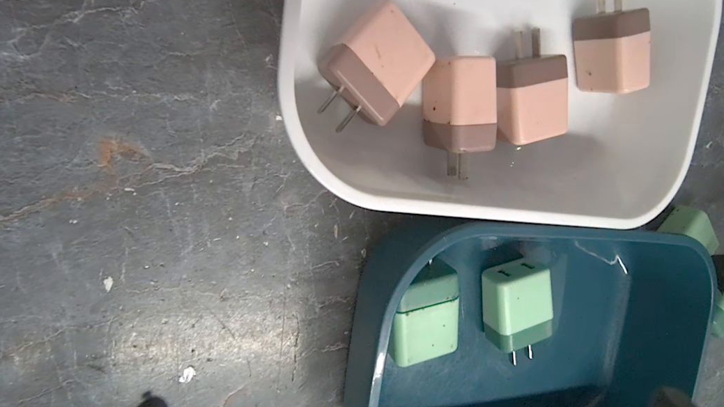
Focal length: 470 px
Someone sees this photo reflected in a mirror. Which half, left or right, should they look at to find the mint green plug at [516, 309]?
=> left
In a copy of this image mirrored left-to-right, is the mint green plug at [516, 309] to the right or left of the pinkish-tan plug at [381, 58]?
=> left
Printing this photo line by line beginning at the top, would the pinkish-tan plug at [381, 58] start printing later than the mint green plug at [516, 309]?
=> no
